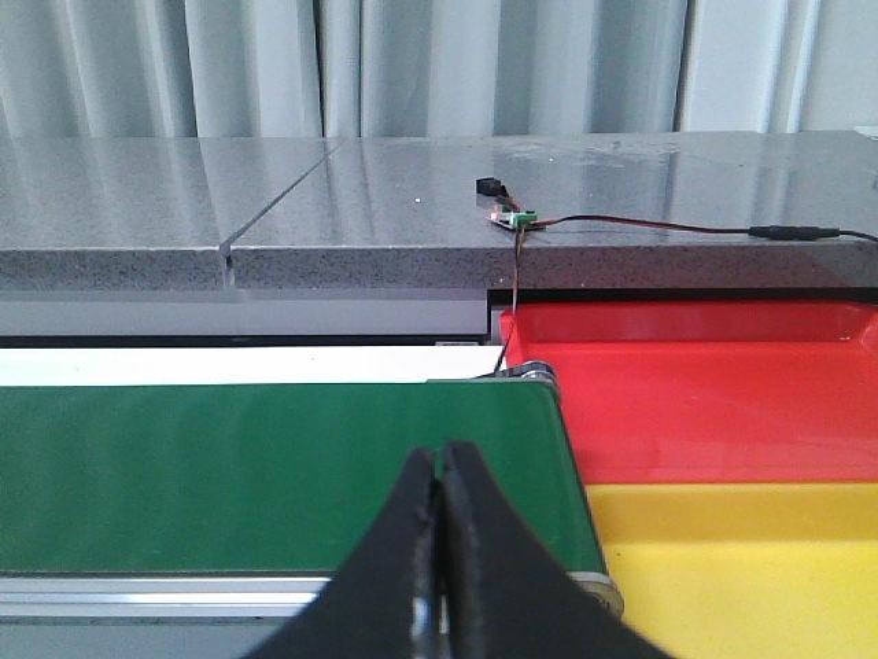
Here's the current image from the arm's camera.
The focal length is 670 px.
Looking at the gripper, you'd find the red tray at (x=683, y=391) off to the right in this shot.
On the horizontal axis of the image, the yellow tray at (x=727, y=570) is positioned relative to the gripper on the right.
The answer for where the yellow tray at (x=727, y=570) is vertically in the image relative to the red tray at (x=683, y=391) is down.
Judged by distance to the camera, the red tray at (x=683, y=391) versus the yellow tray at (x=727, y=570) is farther.
